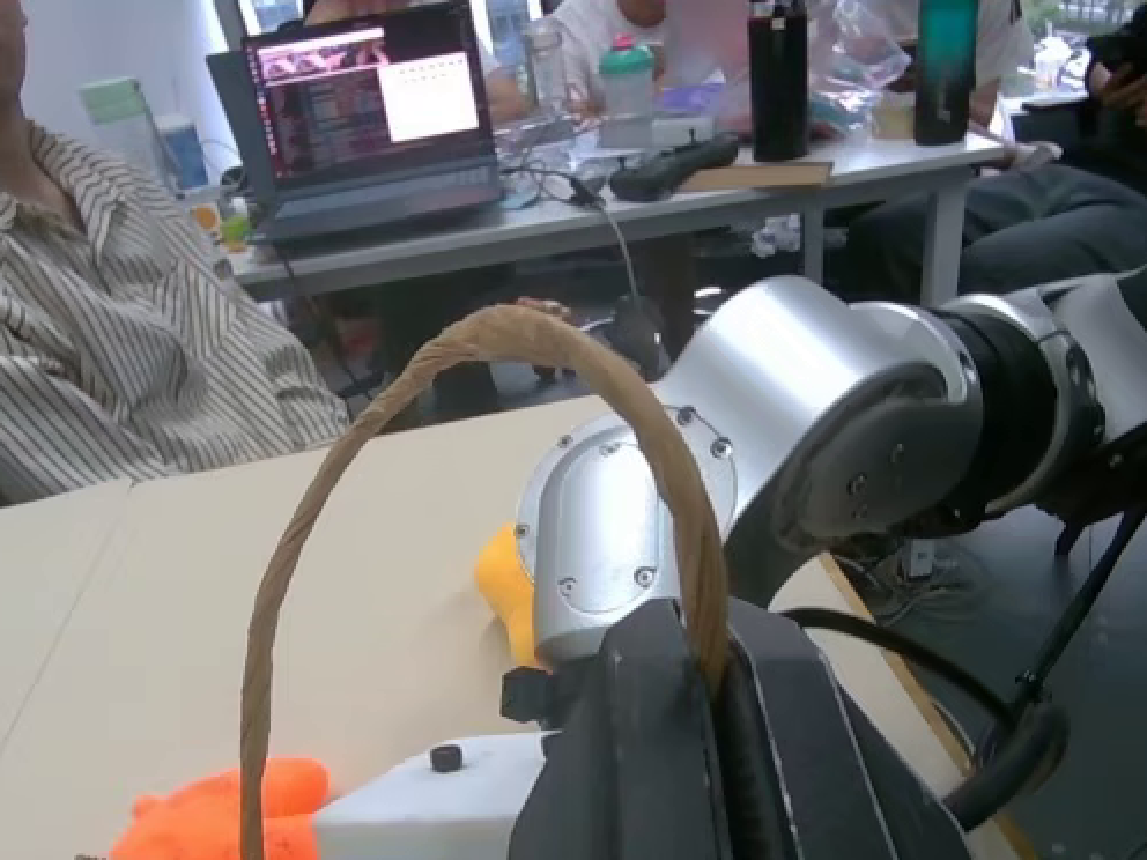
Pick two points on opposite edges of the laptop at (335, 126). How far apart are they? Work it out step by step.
True size ≈ 36.2 cm
Edge pixels: (239, 145), (484, 99)
Size in the image = √((484 - 239)² + (145 - 99)²) = 249 px
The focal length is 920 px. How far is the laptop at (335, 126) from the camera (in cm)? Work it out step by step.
Depth = focal length × true size / size in the image = 920 × 36.2 / 249 = 133.8 cm
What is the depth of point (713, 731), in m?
0.08
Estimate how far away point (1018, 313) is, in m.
0.26
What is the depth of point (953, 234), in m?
1.14
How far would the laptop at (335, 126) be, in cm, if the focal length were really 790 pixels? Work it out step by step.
Depth = focal length × true size / size in the image = 790 × 36.2 / 249 = 114.9 cm
